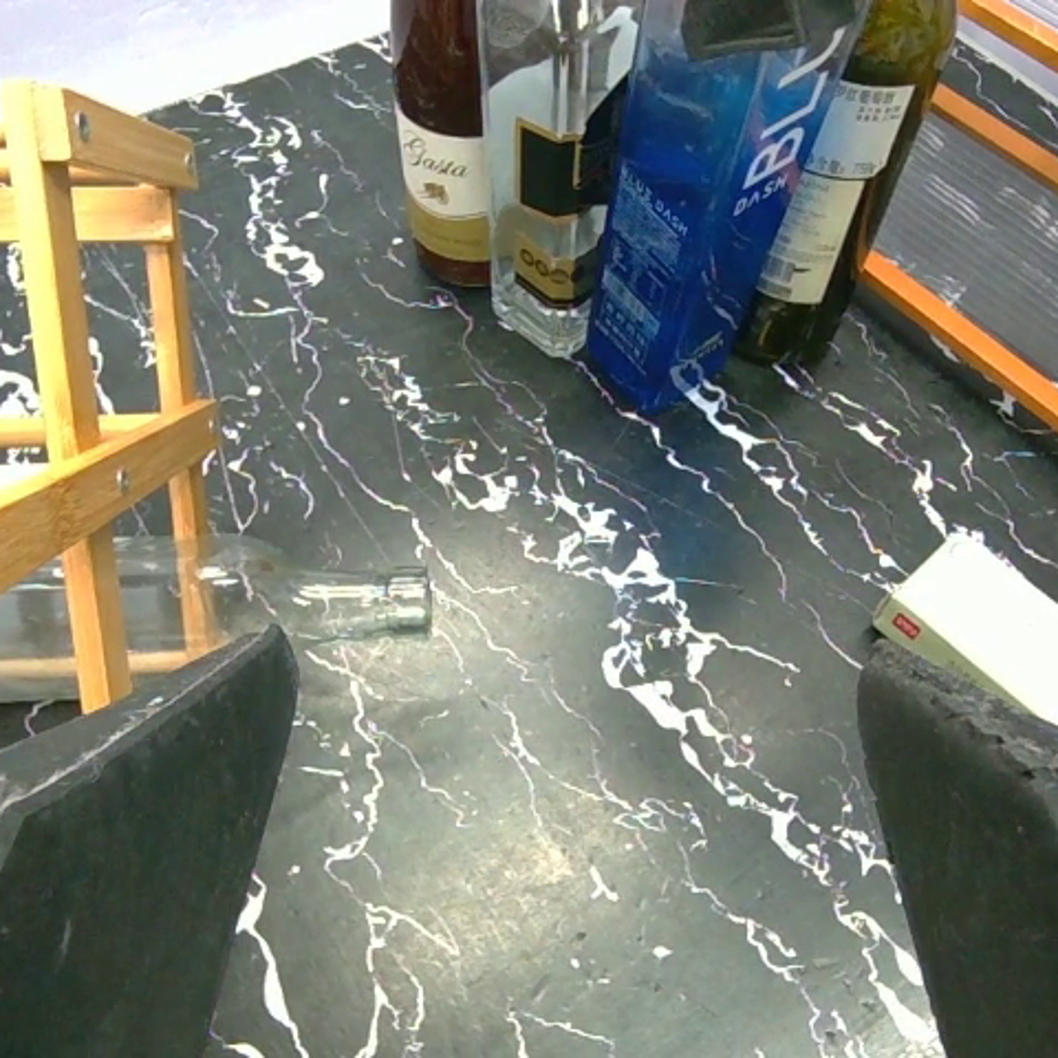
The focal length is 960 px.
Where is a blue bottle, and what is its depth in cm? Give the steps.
Position in the image: (695, 197)
Edge pixels: (620, 153), (782, 217)
Size in the image = √((782 − 620)² + (217 − 153)²) = 174 px
Actual size ≈ 7.7 cm
Depth = focal length × actual size / size in the image = 960 × 7.7 / 174 = 42.5 cm
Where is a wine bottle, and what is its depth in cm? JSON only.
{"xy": [891, 78], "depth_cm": 39.2}
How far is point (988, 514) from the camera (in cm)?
49.9
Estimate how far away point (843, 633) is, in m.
0.458
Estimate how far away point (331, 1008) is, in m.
0.362
